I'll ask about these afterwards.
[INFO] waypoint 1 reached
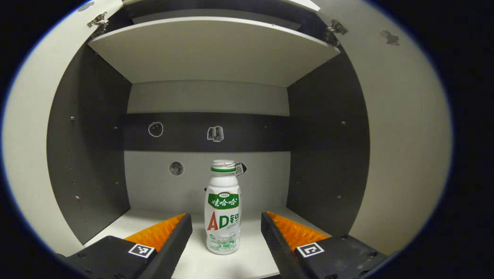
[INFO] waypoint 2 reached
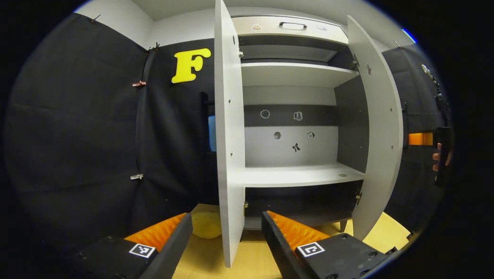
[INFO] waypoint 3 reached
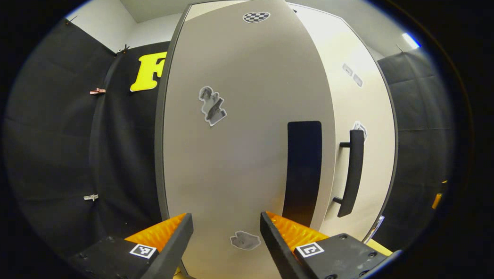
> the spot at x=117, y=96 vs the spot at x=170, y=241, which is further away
The spot at x=117, y=96.
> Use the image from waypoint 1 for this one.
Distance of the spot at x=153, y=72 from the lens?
Approximately 314 millimetres.
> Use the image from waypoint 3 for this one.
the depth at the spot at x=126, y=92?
Approximately 639 millimetres.
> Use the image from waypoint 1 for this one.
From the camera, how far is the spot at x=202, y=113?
Approximately 410 millimetres.
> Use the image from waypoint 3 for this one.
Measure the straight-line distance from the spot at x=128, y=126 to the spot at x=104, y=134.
Approximately 189 millimetres.
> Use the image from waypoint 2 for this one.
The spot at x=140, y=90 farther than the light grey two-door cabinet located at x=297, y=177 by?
Approximately 327 millimetres.
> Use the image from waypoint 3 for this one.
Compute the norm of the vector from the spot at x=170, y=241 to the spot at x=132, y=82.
Approximately 979 millimetres.
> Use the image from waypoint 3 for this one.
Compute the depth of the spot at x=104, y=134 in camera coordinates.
Approximately 581 millimetres.
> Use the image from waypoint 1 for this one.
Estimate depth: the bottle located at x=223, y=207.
Approximately 207 millimetres.
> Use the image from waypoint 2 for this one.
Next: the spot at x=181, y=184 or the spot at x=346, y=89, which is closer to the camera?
The spot at x=346, y=89.
